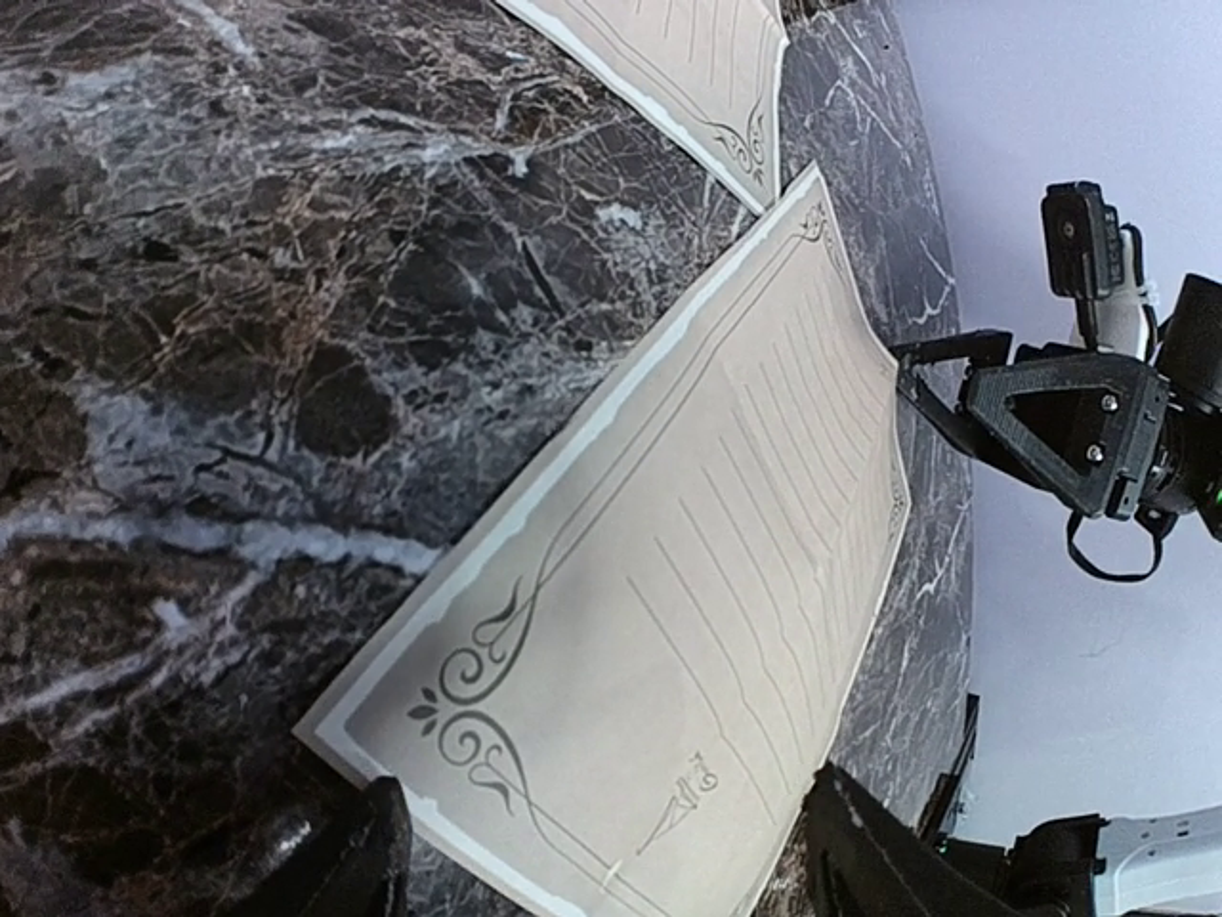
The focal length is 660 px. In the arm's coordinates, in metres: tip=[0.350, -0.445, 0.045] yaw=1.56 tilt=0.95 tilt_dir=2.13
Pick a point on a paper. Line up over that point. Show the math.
Paper: at (600, 702)
Spot straight below the gripper: (492, 763)
Error right in the picture ~ 0.029 m
Error up in the picture ~ 0.005 m
Picture right, in the arm's axes = (cos(yaw), sin(yaw)) = (cos(1.56), sin(1.56)) = (0.011, 1.000)
Picture up, in the arm's axes = (-sin(yaw), cos(yaw)) = (-1.000, 0.011)
Move = error right * picture right + error up * picture up = 0.029 * (0.011, 1.000) + 0.005 * (-1.000, 0.011) = (-0.005, 0.029) m
Target = tip + move = (0.350, -0.445) + (-0.005, 0.029) = (0.345, -0.416) m
Length of the move = sqrt((-0.005)**2 + 0.029**2) = 0.029 m
Lined up before moving (within 0.02 m)? 0.029 >= 0.02, so no
